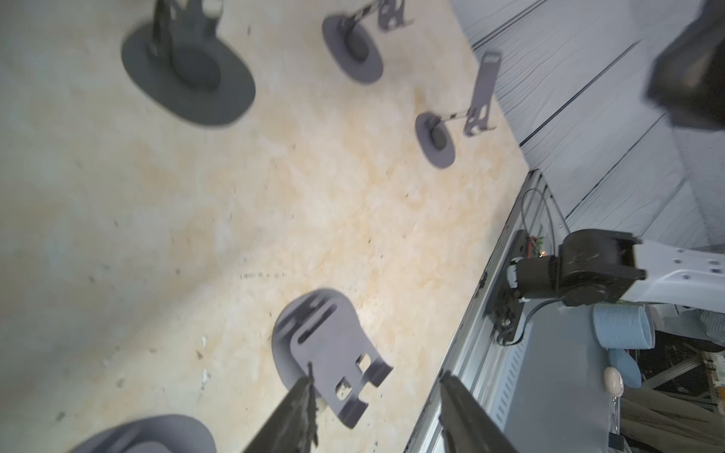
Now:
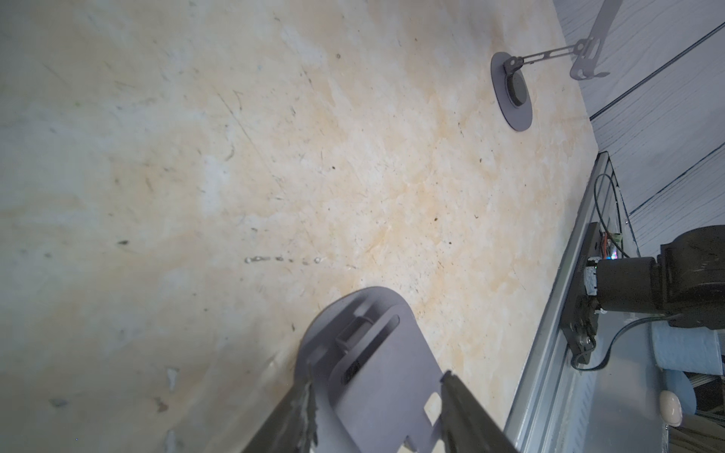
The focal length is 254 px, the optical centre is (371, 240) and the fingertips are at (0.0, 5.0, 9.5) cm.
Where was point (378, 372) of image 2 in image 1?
[322, 337]
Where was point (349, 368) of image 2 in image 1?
[302, 334]
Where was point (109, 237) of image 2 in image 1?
[171, 269]
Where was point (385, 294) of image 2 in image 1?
[330, 292]
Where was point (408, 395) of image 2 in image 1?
[343, 353]
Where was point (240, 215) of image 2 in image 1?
[237, 251]
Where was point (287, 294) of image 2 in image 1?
[266, 295]
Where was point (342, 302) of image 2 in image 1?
[301, 299]
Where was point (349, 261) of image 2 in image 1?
[305, 273]
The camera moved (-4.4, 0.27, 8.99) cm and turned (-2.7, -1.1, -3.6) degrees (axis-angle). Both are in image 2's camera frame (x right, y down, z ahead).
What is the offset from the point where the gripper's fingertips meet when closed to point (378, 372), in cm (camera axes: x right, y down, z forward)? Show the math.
Same point in image 1: (322, 337)
Lens distortion: small
Without the rotation = (322, 337) rotated by (2.7, 1.1, 3.6) degrees = (322, 320)
Shift in x = 322 - 378 = -56 px
Pixels from centre = 322 - 371 = -49 px
Depth = (focal length * move right - pixels from centre * move ahead) / shift = (254 * (-4.4) - (-49) * 8.99) / (-56) = (-1117.6 - (-440.51)) / (-56) = -677.09 / (-56) = 12.1 cm
Right of the camera: about 0.3 cm
Down from the camera: about 5.9 cm
Offset = (right, down, depth) - fingertips = (0.3, 5.9, 12.1) - (0.0, 5.0, 9.5) = (0.3, 0.9, 2.6) cm
Between the fingers? no
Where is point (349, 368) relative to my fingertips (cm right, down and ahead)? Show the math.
Same point in image 1: (302, 334)
Lens distortion: small
Without the rotation = (302, 334) rotated by (2.7, 1.1, 3.6) degrees = (303, 316)
Shift in y = 316 - 368 = -52 px
Pixels from centre = 316 - 240 = 76 px
Depth = (focal length * move down - pixels from centre * move ahead) / shift = (254 * 0.27 - 76 * 8.99) / (-52) = (68.58 - 683.24) / (-52) = -614.66 / (-52) = 11.8 cm
Right of the camera: about -1.0 cm
Down from the camera: about 5.5 cm
Offset = (right, down, depth) - fingertips = (-1.0, 5.5, 11.8) - (0.0, 5.0, 9.5) = (-1.0, 0.5, 2.3) cm
Between the fingers? no
